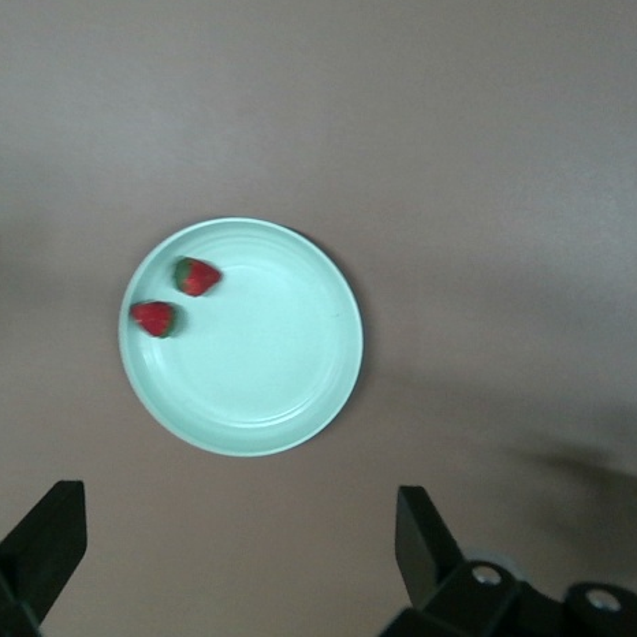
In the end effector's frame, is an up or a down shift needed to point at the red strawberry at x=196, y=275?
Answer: It's up.
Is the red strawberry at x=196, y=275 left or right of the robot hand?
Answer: The red strawberry at x=196, y=275? left.
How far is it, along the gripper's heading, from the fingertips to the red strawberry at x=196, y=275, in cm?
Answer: That'd be 26.2 cm.
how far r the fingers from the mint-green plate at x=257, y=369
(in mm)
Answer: I estimate 289 mm.
